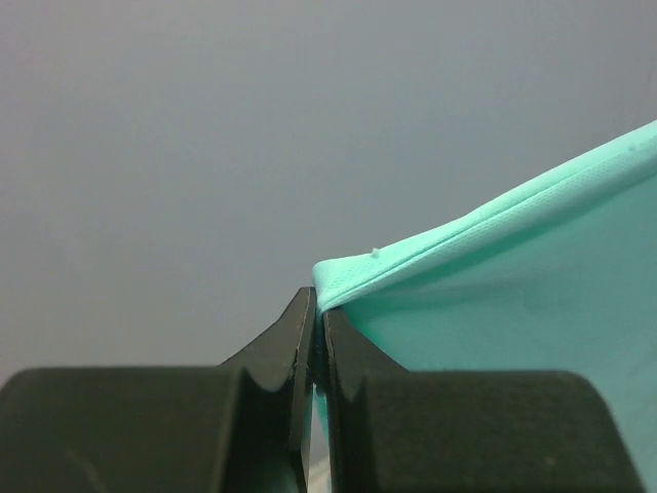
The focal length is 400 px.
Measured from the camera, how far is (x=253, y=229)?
37.5 cm

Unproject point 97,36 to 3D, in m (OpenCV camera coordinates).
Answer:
(-0.146, -0.139, 0.259)

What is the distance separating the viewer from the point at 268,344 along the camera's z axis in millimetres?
92

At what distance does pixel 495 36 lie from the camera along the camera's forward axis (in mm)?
427

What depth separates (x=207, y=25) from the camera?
0.947 ft

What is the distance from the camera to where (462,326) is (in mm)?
156

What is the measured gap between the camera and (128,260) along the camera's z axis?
32.7cm

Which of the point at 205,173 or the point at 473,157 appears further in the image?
the point at 473,157

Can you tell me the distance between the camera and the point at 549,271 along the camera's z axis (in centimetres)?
15.5

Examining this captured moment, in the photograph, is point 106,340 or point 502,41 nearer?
point 106,340

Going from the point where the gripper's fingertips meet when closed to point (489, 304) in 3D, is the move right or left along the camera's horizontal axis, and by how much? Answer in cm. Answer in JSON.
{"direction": "right", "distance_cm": 6.7}

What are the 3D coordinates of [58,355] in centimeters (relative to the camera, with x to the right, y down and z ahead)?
(-21.6, 8.7, 32.8)

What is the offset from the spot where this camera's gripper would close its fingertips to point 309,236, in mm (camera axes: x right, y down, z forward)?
(-10, -32, 263)

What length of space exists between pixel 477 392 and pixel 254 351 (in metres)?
0.062

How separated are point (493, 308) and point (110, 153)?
0.897ft

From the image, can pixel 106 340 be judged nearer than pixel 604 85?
Yes

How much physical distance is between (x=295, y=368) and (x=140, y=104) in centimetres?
27.4

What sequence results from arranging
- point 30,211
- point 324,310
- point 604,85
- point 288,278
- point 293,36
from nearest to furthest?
1. point 324,310
2. point 30,211
3. point 293,36
4. point 288,278
5. point 604,85

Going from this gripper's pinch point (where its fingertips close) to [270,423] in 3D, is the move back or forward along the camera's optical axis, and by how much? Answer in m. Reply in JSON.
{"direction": "back", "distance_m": 0.101}

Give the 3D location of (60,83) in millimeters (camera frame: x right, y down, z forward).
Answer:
(-170, -108, 259)

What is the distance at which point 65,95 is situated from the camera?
0.263 metres

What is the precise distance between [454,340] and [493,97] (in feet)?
1.331

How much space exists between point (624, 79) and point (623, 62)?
32 millimetres

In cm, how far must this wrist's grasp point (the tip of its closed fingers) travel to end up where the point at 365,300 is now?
2.0

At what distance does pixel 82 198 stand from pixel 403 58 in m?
0.306

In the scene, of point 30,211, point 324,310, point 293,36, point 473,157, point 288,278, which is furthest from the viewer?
point 473,157

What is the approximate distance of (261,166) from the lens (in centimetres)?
35.5
